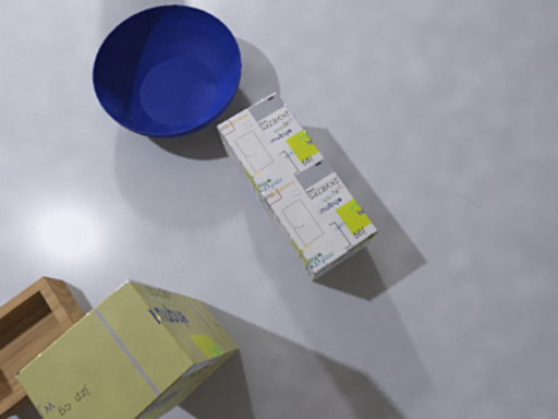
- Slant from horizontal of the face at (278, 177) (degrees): 0 deg
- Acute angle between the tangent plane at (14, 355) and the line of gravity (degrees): 90 deg
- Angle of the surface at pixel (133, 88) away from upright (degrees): 53 deg
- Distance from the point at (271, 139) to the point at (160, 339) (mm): 166 millimeters
